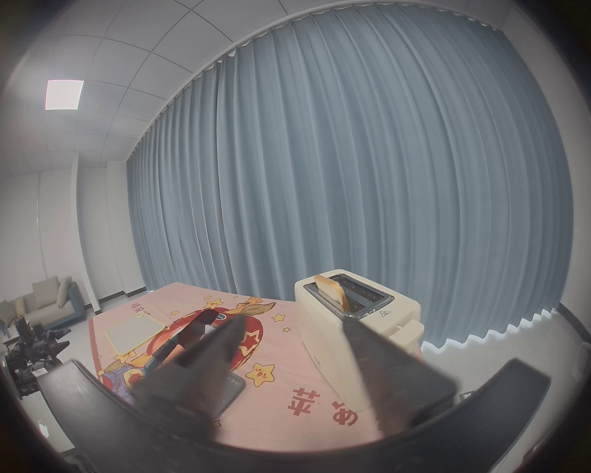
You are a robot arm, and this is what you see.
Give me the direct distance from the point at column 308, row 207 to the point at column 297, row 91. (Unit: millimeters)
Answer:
853 millimeters.
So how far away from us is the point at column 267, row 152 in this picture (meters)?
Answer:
1.03 meters.
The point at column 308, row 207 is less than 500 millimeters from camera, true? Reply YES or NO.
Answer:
NO.
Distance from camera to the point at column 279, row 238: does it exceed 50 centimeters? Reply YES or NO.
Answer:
YES.
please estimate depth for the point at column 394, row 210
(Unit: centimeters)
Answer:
83 centimeters.
